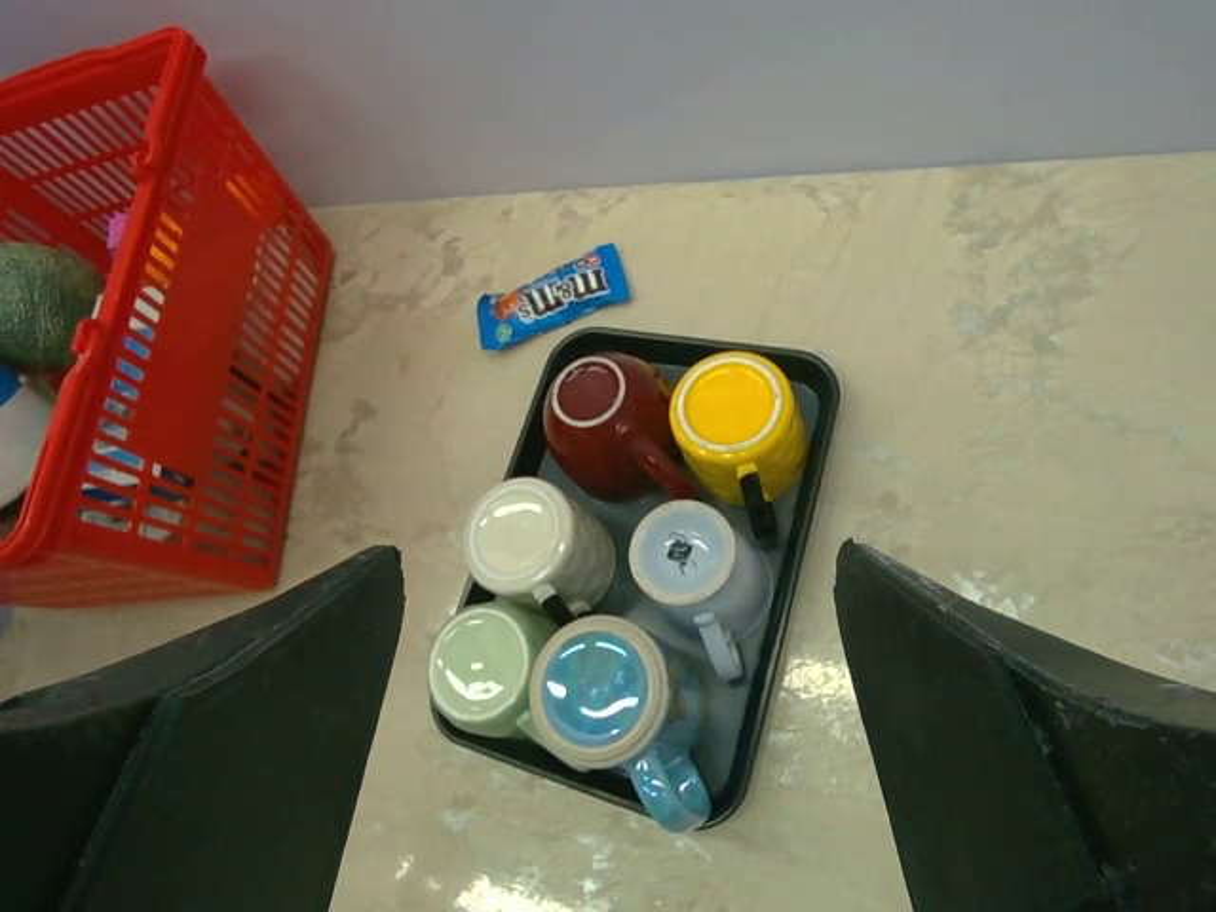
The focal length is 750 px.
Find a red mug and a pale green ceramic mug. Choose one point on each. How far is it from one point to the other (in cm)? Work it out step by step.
Red mug: pixel (610, 437), depth ≈ 52.6 cm
Pale green ceramic mug: pixel (483, 654), depth ≈ 47.6 cm
Gap across the image ≈ 16.1 cm
Depth gap = 52.6 - 47.6 = 5.0 cm
Distance = √(gap across the image² + depth gap²) = √(16.1² + 5.0²) = 16.9 cm
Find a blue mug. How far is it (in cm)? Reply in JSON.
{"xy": [618, 703], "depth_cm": 41.2}
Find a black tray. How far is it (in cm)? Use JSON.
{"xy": [724, 755], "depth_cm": 49.4}
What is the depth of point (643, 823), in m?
0.496
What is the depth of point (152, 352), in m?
0.535
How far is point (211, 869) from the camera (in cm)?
8.1
